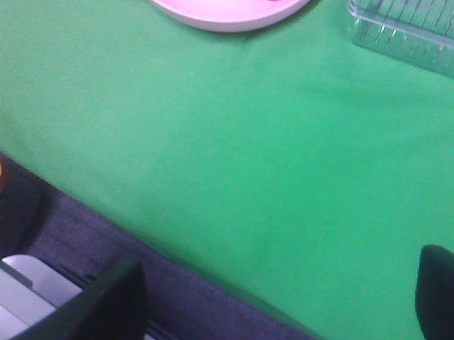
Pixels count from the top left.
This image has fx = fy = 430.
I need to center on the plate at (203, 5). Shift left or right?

Left.

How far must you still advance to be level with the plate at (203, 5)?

33.4 centimetres.

